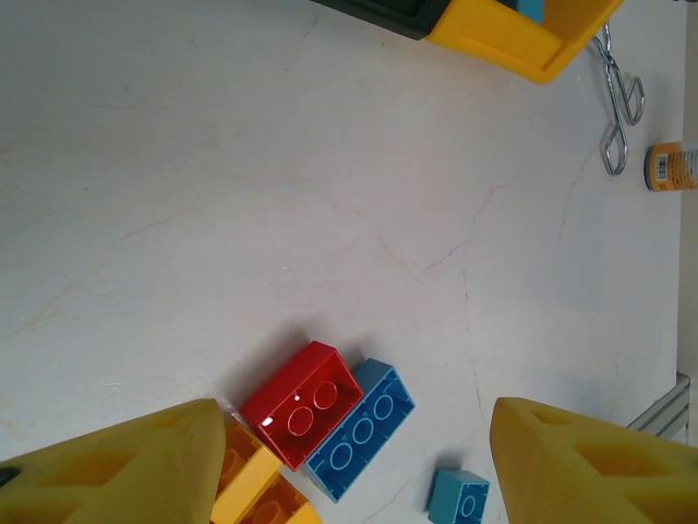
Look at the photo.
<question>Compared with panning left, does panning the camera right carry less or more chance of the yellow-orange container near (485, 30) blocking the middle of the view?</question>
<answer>more</answer>
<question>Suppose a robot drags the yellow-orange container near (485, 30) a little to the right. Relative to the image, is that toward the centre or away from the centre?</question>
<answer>away from the centre</answer>
